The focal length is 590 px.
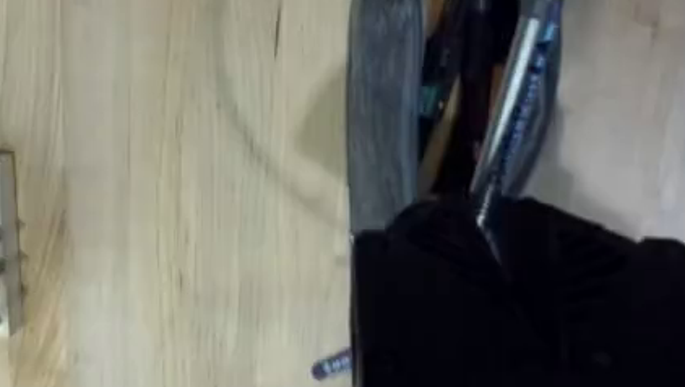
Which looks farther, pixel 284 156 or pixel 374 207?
pixel 284 156

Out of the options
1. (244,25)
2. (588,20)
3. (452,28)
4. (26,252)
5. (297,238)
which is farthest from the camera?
(26,252)

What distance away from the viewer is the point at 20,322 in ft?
1.38

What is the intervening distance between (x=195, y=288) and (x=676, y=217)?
0.30 metres

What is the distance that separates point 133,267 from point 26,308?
3.53 inches

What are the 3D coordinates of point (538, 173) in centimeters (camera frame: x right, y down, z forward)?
(11.5, -1.2, 34.6)

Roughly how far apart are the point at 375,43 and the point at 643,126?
0.17 metres

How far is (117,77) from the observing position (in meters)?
0.37

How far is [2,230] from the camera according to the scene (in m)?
0.39

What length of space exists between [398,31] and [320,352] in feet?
0.74

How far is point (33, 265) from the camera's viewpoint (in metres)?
0.41

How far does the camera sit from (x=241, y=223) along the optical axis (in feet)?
1.25

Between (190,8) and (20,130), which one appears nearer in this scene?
(190,8)

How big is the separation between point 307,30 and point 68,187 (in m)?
0.19

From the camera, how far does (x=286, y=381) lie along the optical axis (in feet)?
1.33

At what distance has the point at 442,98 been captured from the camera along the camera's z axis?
30.6 cm

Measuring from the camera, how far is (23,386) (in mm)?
436

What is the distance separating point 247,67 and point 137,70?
71 millimetres

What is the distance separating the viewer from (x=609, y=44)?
0.32 m

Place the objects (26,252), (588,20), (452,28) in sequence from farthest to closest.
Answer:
(26,252)
(588,20)
(452,28)

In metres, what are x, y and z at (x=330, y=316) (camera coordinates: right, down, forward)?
(-0.008, 0.079, 0.389)

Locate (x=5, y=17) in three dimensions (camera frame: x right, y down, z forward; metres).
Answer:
(-0.212, -0.111, 0.366)

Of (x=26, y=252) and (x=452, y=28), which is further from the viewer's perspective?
(x=26, y=252)
